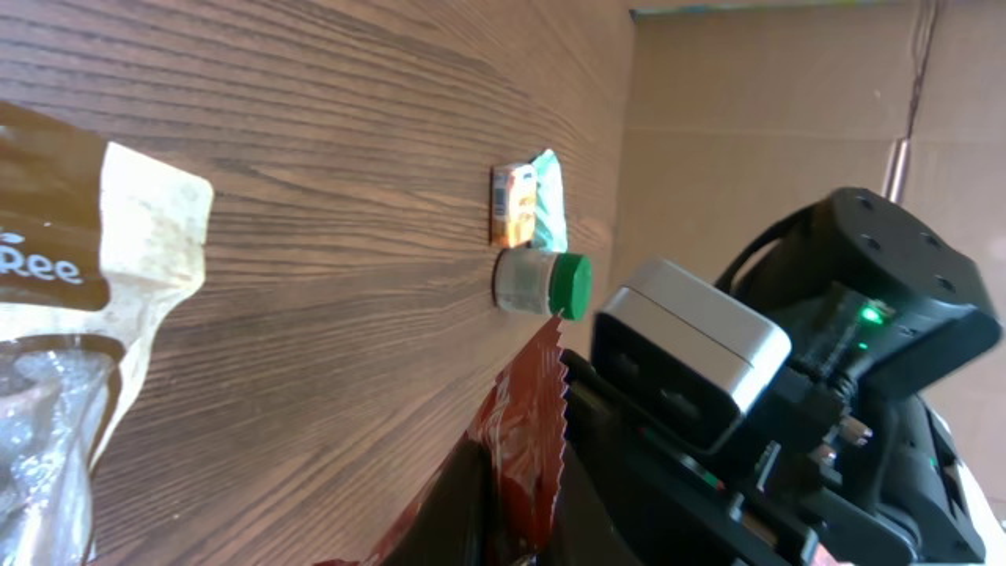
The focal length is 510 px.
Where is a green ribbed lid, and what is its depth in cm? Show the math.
Position in the image: (574, 272)
Opposite edges: (571, 253), (571, 319)
Apparent span = 319 - 253 = 66 px
Actual span ≈ 6.3 cm
Depth = focal length × actual span / apparent span = 510 × 6.3 / 66 = 48.7 cm
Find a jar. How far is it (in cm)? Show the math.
Position in the image: (543, 280)
Opposite edges: (538, 313), (547, 252)
Apparent span = √((547 - 538)² + (313 - 252)²) = 62 px
Actual span ≈ 5.9 cm
Depth = focal length × actual span / apparent span = 510 × 5.9 / 62 = 48.5 cm
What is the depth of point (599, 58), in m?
0.764
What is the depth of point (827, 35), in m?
0.819
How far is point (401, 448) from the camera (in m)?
0.397
